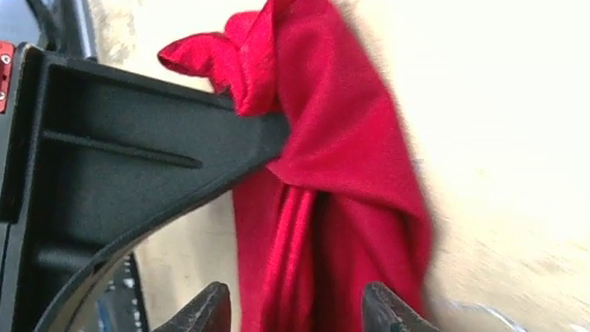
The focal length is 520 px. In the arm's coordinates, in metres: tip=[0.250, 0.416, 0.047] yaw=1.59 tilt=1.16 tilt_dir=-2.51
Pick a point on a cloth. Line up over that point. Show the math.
Cloth: at (331, 212)
Where the gripper would land: (358, 283)
Error right in the image ≈ -0.010 m
Error up in the image ≈ 0.023 m
Image right, in the arm's axes = (cos(yaw), sin(yaw)) = (cos(1.59), sin(1.59)) = (-0.019, 1.000)
Image up, in the arm's axes = (-sin(yaw), cos(yaw)) = (-1.000, -0.019)
Move = error right · image right + error up · image up = -0.010 · (-0.019, 1.000) + 0.023 · (-1.000, -0.019) = (-0.023, -0.010) m
Target = tip + move = (0.250, 0.416) + (-0.023, -0.010) = (0.227, 0.406) m
Distance to move = √((-0.023)² + (-0.010)²) = 0.025 m
Already lined up (within 0.02 m)? 0.025 ≥ 0.02, so no
